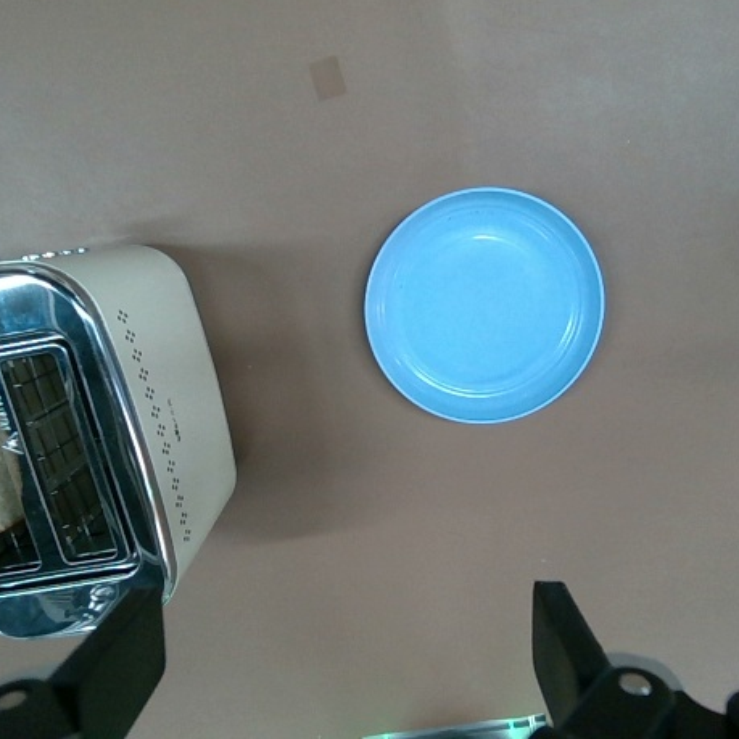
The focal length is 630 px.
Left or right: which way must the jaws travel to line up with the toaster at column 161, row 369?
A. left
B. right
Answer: A
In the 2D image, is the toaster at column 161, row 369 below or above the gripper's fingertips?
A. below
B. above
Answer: B
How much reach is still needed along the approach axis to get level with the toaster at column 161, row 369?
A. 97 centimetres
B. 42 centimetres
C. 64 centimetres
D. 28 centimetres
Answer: D
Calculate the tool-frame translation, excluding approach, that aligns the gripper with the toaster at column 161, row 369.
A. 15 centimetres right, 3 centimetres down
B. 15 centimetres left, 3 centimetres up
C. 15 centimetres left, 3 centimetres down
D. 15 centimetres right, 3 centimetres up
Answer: B
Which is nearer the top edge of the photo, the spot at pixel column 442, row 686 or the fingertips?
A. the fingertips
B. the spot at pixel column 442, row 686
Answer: A
